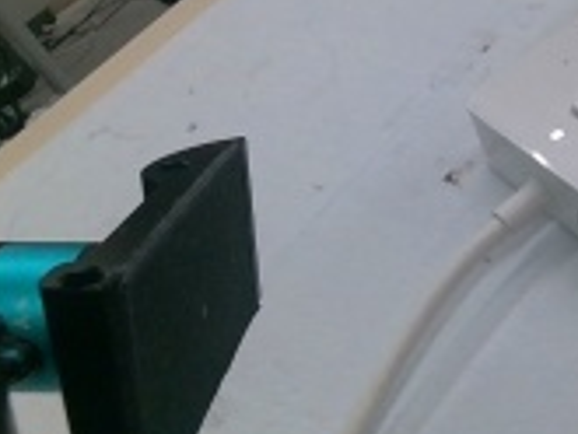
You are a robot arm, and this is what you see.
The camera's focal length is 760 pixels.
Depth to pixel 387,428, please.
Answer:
22 centimetres
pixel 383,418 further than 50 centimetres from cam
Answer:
no
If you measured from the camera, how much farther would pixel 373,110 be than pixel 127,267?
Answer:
25 centimetres
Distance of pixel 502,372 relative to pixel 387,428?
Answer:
4 centimetres
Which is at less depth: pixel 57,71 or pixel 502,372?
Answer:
pixel 502,372
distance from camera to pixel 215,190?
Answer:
10 centimetres
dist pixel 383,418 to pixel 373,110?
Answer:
15 centimetres
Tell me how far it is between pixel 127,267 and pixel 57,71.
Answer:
181 centimetres
